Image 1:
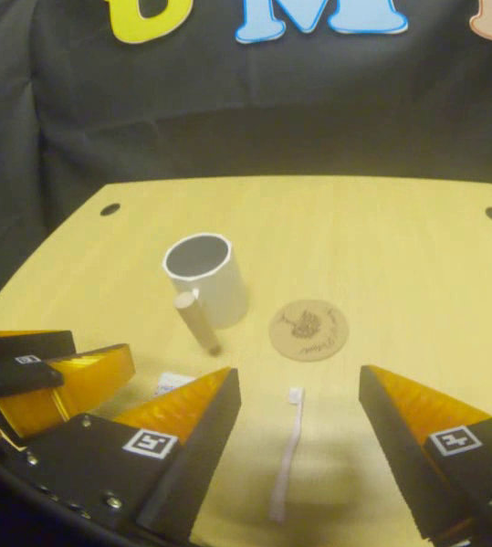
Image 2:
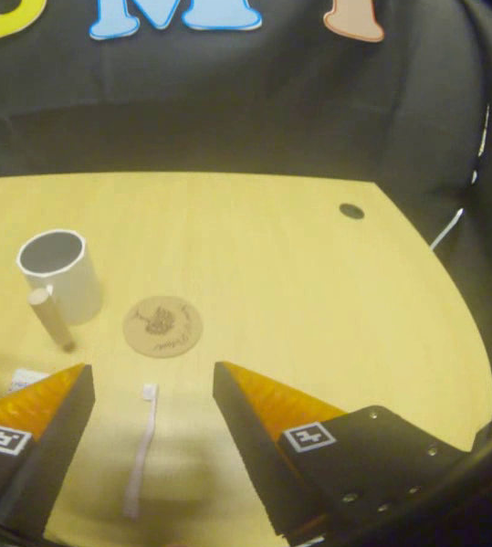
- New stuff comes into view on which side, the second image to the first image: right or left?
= left
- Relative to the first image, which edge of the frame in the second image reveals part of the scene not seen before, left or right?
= right
